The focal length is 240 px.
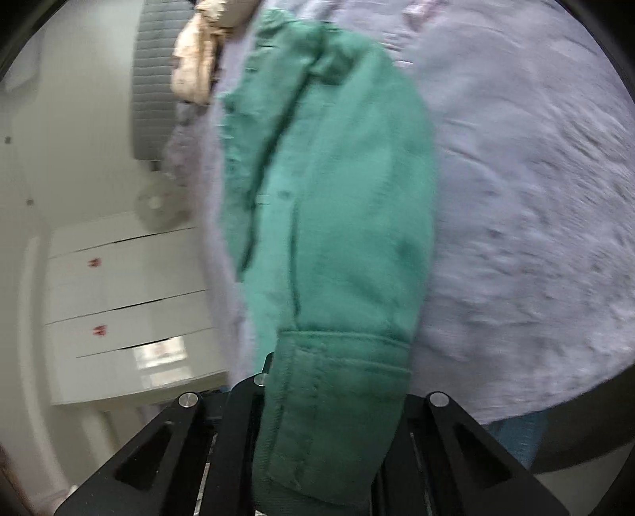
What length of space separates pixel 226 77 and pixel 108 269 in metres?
2.210

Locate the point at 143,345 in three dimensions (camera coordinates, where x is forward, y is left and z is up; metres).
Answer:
(1.669, 1.462, -0.655)

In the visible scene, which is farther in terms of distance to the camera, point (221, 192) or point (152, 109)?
point (152, 109)

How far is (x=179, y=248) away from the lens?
6.968 feet

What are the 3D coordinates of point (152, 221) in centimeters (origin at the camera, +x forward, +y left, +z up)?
(194.3, 153.0, 46.4)

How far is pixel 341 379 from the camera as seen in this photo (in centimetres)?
6.3

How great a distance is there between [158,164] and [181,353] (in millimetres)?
1707

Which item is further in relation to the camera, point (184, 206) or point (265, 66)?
point (184, 206)

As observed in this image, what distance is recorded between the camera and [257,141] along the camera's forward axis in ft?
1.155

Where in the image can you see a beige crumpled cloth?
[197, 60]

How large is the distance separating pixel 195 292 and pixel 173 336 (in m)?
0.459

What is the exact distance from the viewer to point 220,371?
186.7 centimetres

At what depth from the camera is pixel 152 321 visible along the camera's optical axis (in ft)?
5.869

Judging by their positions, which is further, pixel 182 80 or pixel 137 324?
pixel 137 324

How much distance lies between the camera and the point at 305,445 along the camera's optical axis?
0.054 metres

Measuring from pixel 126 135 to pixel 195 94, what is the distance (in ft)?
4.353

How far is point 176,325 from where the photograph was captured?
73.76 inches

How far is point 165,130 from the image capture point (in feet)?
4.351
